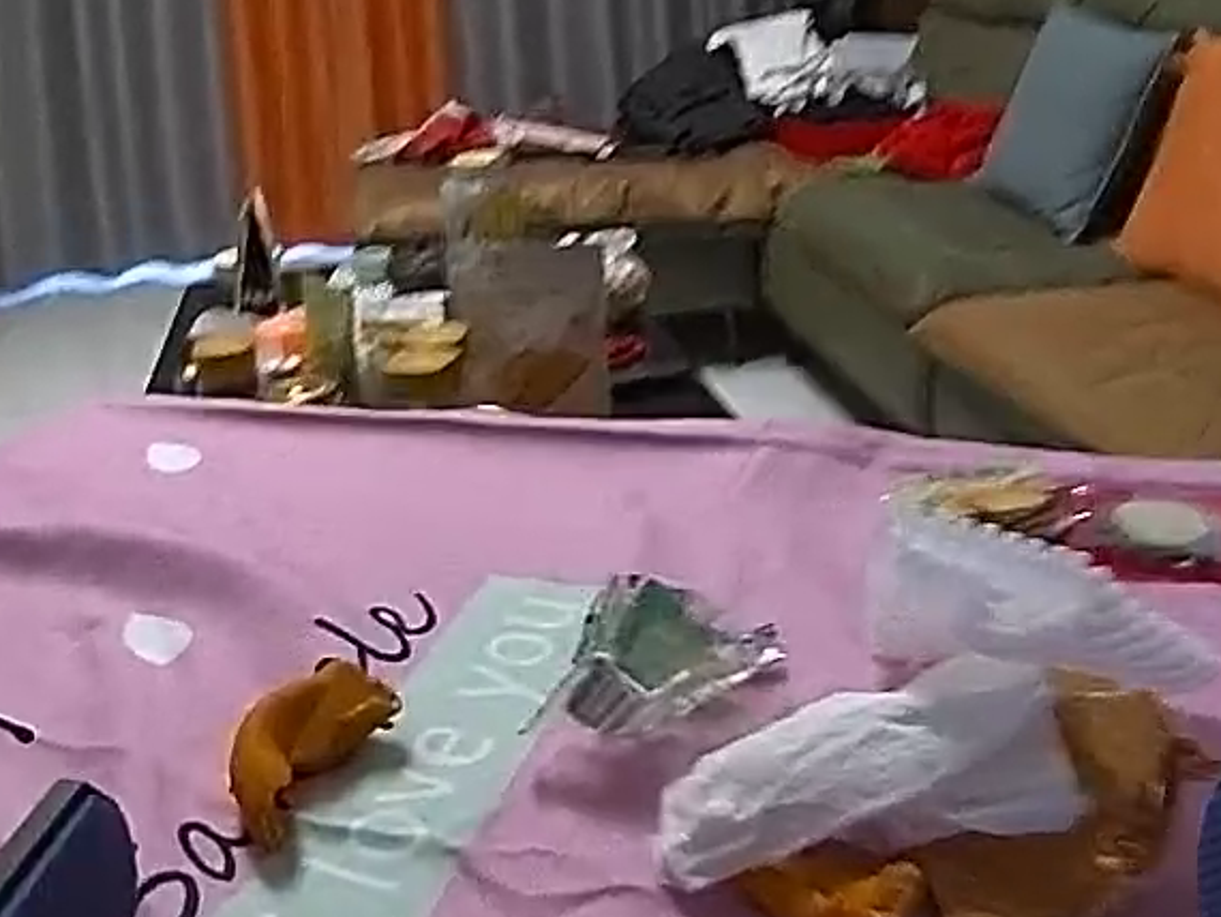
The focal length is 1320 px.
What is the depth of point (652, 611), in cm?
34.1
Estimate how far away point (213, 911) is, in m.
0.276
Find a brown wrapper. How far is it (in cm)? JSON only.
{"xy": [1080, 843], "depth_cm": 26.4}
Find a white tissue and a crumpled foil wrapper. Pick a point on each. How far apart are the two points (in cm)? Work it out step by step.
White tissue: at (866, 768), depth ≈ 27.3 cm
Crumpled foil wrapper: at (673, 650), depth ≈ 33.8 cm
Difference in the image plane ≈ 4.3 cm
Depth difference = 33.8 - 27.3 = 6.5 cm
Straight-line distance = √(difference in the image plane² + depth difference²) = √(4.3² + 6.5²) = 7.8 cm
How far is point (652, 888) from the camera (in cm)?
28.7
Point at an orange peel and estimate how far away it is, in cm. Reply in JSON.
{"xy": [309, 735], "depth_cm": 32.6}
